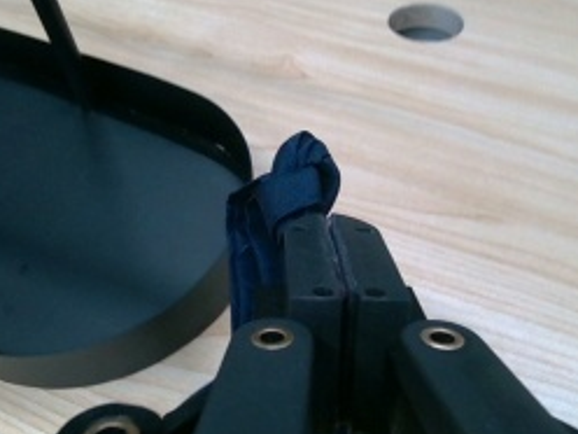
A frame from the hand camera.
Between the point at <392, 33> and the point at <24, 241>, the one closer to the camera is the point at <24, 241>.
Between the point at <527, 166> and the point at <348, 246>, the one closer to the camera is the point at <348, 246>.
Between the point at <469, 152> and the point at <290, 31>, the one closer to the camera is the point at <469, 152>.
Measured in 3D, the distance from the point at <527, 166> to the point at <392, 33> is 13.7 centimeters.
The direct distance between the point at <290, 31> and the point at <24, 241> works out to 21.5 centimeters.
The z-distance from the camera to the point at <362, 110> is 28.7 centimeters.
